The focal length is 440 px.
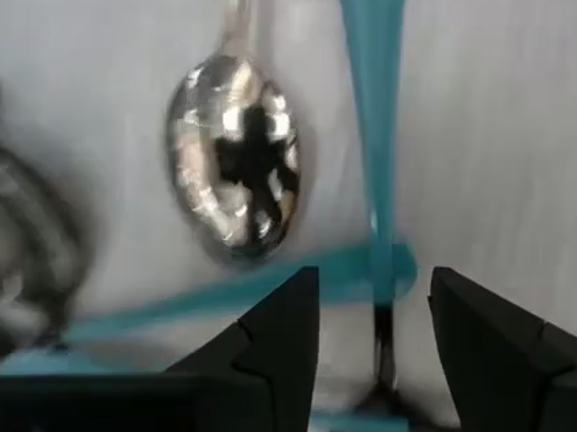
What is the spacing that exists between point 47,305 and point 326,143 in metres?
0.084

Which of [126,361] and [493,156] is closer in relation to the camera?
[493,156]

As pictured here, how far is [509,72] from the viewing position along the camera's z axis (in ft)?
0.333

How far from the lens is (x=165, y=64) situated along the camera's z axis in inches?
4.56

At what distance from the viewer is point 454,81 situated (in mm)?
104

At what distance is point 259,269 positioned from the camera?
11.9cm

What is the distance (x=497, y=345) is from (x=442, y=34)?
7.4cm

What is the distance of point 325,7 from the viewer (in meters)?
0.107

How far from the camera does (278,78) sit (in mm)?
112

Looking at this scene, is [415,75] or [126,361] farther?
[126,361]

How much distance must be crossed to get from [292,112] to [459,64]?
43 mm

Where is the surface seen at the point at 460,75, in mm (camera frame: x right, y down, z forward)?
(42, -34, 104)

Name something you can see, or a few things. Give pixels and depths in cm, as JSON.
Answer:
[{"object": "teal-handled spoon", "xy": [370, 111], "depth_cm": 10.8}, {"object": "shiny spoon bowl", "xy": [232, 162], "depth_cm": 11.3}]

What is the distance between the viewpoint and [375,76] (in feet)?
0.351

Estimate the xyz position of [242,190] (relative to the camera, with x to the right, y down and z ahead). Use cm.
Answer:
(-1.1, -0.7, 11.4)

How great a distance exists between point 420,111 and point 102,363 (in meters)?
0.109

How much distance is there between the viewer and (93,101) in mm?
121
